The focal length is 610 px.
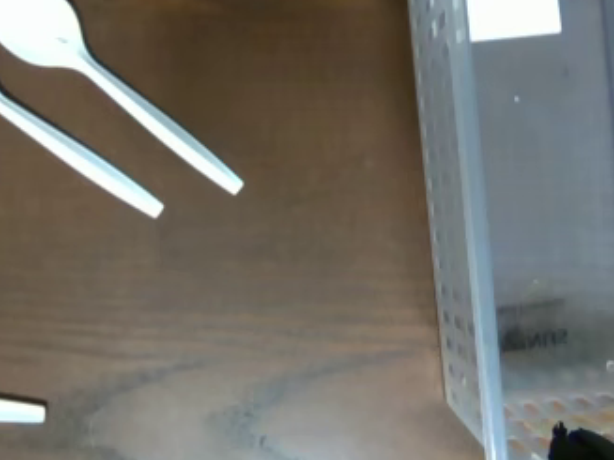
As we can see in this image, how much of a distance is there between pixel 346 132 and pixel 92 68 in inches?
5.27

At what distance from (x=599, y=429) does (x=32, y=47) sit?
33.1cm

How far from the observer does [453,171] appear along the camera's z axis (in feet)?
0.855

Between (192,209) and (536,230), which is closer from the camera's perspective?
(192,209)

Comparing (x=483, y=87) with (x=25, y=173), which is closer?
(x=25, y=173)

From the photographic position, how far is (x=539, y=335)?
0.332m

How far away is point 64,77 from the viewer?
1.000ft

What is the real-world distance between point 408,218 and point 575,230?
0.090m

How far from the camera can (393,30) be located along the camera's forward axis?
326 millimetres

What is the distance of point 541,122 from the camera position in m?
0.333

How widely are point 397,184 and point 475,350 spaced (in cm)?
11.2

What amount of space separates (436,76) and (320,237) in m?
0.098

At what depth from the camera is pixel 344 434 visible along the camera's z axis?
32.0 cm

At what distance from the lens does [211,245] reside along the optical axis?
12.32 inches

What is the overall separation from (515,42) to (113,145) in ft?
0.710

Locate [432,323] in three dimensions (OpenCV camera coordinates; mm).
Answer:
(65, 50, 327)

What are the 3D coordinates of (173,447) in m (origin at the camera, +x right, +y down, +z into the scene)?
(-0.070, 0.113, 0.309)

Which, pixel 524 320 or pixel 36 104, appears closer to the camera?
pixel 36 104

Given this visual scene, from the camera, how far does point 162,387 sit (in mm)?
309

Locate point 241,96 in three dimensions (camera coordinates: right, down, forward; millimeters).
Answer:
(-35, -69, 316)

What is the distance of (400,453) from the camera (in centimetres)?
32.3
